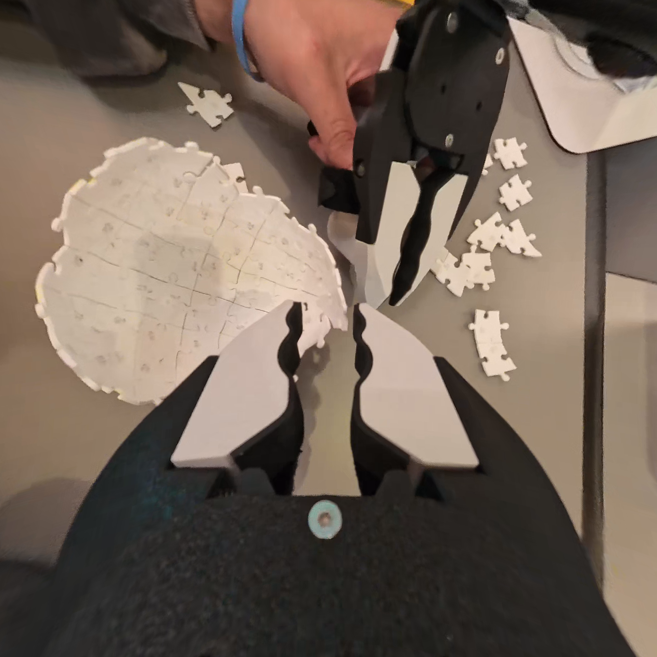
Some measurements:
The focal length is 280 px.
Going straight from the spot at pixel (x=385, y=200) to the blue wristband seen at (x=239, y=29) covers 12.9 centimeters.
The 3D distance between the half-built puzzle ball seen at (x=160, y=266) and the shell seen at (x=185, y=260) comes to 1.4 centimeters.
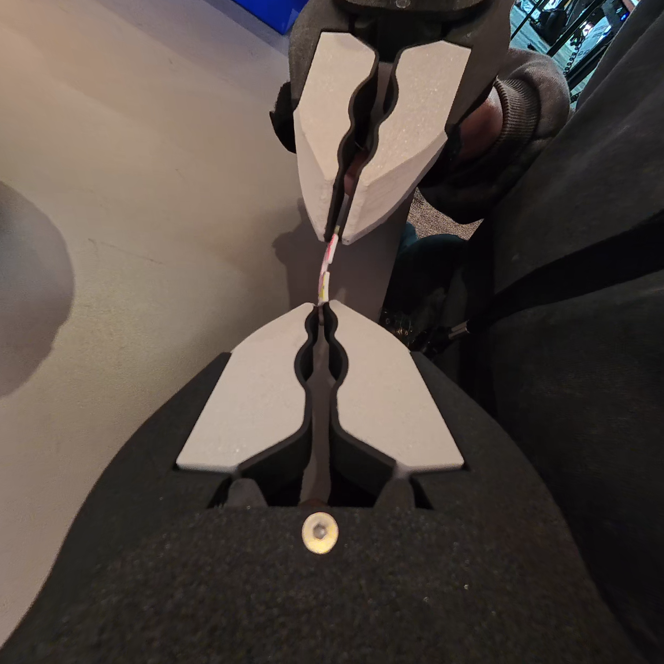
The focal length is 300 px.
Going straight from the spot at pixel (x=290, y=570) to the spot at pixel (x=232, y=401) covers 4.2 centimeters.
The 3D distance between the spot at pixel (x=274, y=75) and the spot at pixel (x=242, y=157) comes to 12.0 centimeters.
